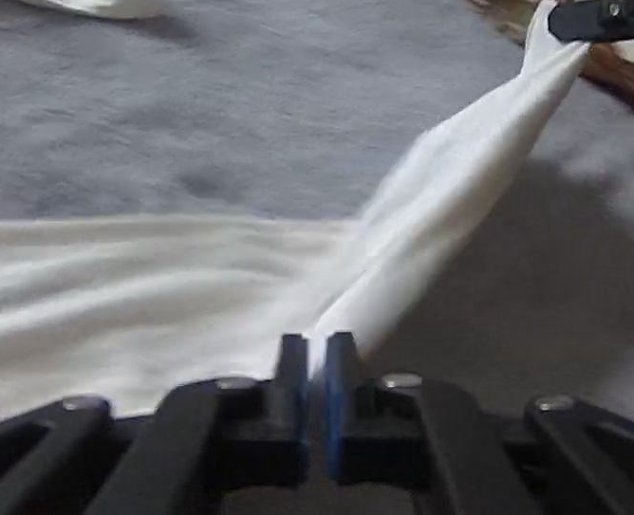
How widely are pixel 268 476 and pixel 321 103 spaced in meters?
0.261

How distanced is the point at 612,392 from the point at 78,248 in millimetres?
191

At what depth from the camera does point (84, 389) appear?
18.0 centimetres

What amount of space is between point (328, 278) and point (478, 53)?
0.271 meters

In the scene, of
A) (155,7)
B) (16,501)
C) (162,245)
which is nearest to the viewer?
(16,501)

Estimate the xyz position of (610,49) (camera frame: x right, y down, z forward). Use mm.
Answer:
(209, -143, 456)

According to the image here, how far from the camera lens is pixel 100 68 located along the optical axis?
298 mm

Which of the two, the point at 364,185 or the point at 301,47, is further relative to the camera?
the point at 301,47

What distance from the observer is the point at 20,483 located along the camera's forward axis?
2.83 inches

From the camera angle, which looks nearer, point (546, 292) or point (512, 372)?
point (512, 372)

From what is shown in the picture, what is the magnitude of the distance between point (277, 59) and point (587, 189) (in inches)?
7.01

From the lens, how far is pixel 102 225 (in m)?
0.222

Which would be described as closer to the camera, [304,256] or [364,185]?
[304,256]

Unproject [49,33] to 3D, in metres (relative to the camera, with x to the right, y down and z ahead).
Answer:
(-0.126, -0.103, 0.305)

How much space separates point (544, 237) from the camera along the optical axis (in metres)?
0.310

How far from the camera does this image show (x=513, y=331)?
25.5cm

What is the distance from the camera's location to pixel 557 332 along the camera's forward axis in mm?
261

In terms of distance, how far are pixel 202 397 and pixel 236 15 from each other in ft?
1.049

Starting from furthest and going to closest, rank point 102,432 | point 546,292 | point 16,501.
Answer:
1. point 546,292
2. point 102,432
3. point 16,501

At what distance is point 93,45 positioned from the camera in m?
0.309

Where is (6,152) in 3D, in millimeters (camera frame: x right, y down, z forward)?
(-113, -36, 239)

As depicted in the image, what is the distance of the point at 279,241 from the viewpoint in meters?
0.249

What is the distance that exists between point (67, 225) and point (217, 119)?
103mm
